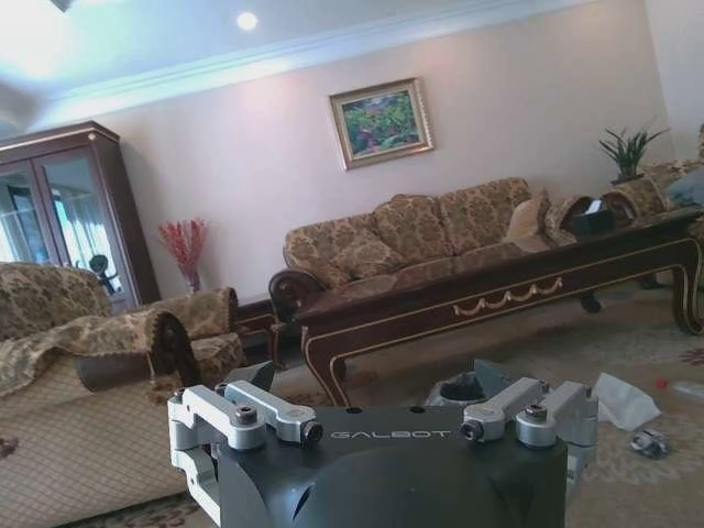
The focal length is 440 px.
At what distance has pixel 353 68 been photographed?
12.214ft

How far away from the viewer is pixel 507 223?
3467 millimetres

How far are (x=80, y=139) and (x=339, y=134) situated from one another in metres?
1.976

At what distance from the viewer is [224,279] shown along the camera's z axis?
369.0 cm

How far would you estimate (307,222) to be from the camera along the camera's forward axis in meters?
3.737

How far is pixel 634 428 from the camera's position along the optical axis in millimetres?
1237

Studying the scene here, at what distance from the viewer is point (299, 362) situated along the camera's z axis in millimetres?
3019

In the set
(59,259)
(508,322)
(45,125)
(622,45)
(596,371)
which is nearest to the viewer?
(596,371)

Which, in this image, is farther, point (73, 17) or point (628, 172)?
point (628, 172)

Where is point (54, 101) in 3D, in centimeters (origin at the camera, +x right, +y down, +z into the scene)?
(-247.9, -139.3, 355.7)

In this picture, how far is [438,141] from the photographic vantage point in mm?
3795

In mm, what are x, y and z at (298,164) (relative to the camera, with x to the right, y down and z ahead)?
(-475, -904, 3717)

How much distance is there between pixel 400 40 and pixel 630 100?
7.067 feet

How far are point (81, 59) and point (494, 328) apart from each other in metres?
3.521

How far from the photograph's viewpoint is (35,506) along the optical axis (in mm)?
1406

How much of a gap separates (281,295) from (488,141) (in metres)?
2.335

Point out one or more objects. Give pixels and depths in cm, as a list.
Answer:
- table (495, 290): 172.5 cm
- bin (461, 389): 130.2 cm
- tissue (620, 398): 130.3 cm

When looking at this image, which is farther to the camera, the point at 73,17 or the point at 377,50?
the point at 377,50
